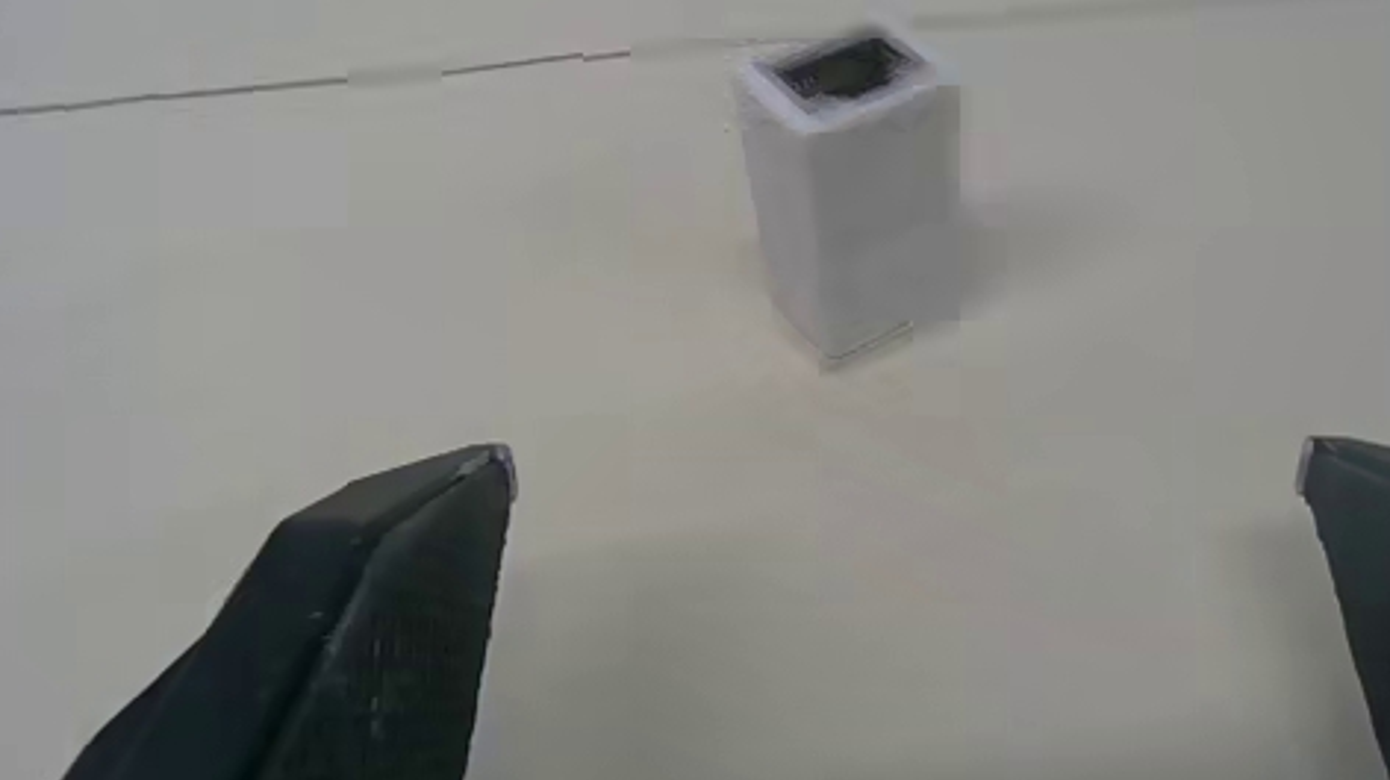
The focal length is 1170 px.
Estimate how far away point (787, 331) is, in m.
0.15
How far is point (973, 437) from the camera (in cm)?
13.9
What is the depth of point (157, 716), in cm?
6.1
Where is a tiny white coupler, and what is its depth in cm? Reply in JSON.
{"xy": [855, 116], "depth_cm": 12.4}
